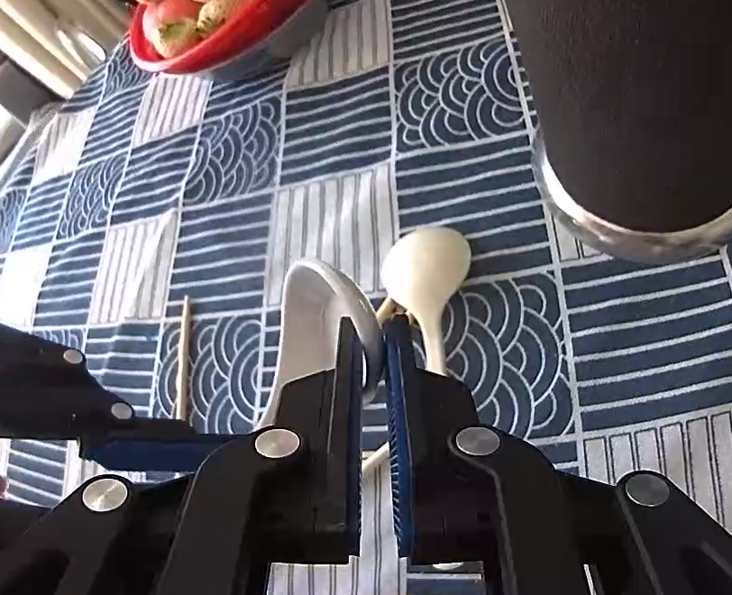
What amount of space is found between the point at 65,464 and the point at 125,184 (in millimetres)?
206

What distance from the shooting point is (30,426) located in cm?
14.9

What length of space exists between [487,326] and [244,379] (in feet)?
0.403

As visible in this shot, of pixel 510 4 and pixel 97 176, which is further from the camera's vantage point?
pixel 97 176

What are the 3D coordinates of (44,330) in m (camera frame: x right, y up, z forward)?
(-0.235, -0.033, 0.361)

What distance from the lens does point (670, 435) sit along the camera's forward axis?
0.610 feet

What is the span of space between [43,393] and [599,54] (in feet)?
0.640

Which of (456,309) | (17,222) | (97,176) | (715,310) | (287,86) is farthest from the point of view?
(17,222)

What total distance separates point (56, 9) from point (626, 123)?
3.612ft

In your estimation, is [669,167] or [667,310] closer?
[669,167]

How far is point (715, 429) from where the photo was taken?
0.587ft

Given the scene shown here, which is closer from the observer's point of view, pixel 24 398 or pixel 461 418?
pixel 461 418

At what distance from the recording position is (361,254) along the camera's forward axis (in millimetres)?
275

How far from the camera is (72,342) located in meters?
0.342

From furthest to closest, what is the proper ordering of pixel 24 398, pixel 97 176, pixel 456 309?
pixel 97 176 → pixel 456 309 → pixel 24 398

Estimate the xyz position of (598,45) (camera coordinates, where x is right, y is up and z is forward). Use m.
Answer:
(0.064, 0.065, 0.129)

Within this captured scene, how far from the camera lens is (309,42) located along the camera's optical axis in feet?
1.176

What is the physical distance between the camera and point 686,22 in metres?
0.108

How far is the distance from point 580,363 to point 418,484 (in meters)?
0.154

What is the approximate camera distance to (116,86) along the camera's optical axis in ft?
1.489

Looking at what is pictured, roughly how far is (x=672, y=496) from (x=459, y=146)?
0.762 ft

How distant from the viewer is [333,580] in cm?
21.9

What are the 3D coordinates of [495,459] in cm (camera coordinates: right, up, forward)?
(1.9, -2.5, 8.0)
